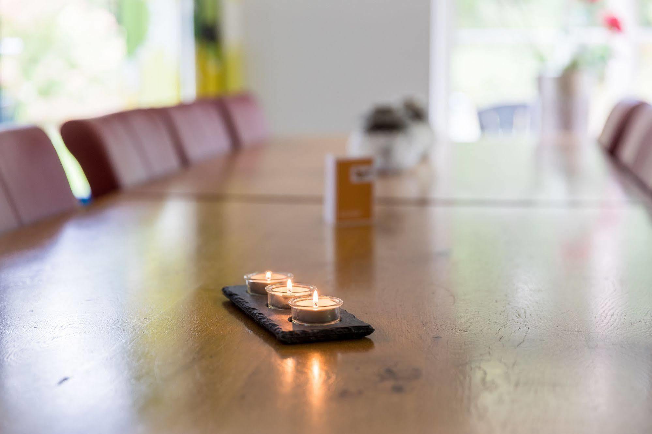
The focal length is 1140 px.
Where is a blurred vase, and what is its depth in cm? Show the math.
Pixel: (565, 102)
Edge pixels: (559, 131), (570, 71)
Size in the image = sqrt((570 - 559)^2 + (131 - 71)^2) = 61 px
Actual size: about 20.7 cm
Depth = focal length * actual size / size in the image = 1140 * 20.7 / 61 = 386.9 cm
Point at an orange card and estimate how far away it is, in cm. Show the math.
Pixel: (349, 190)
Edge pixels: (348, 157), (349, 223)
Size in the image = sqrt((349 - 348)^2 + (223 - 157)^2) = 66 px
Actual size: about 11.0 cm
Depth = focal length * actual size / size in the image = 1140 * 11.0 / 66 = 190.0 cm
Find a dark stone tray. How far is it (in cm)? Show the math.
Pixel: (288, 326)
Edge pixels: (221, 291), (373, 331)
Size in the image = sqrt((373 - 221)^2 + (331 - 291)^2) = 157 px
Actual size: about 18.6 cm
Depth = focal length * actual size / size in the image = 1140 * 18.6 / 157 = 135.1 cm
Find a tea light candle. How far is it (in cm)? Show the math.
Pixel: (315, 309)
Edge pixels: (291, 310), (339, 309)
Size in the image = sqrt((339 - 291)^2 + (310 - 309)^2) = 48 px
Actual size: about 5.6 cm
Depth = focal length * actual size / size in the image = 1140 * 5.6 / 48 = 133.0 cm
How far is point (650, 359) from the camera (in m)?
1.32
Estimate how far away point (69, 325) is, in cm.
139.3
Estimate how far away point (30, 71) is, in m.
3.69
